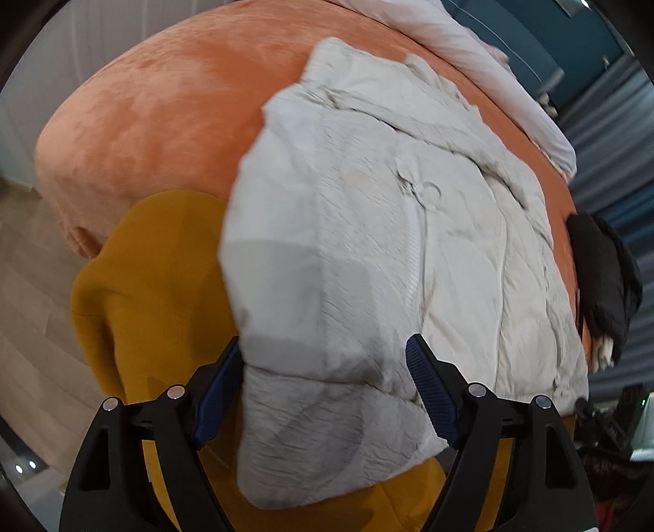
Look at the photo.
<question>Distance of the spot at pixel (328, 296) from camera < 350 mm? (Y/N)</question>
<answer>Y</answer>
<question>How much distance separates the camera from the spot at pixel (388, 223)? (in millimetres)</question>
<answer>199 mm</answer>
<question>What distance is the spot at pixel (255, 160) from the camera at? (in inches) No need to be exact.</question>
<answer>7 in</answer>
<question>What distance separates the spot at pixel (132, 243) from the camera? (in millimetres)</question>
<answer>136 mm</answer>
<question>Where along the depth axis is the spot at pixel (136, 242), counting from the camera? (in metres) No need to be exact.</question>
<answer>0.14 m</answer>
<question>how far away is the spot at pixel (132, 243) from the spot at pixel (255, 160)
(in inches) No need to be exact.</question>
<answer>4 in</answer>
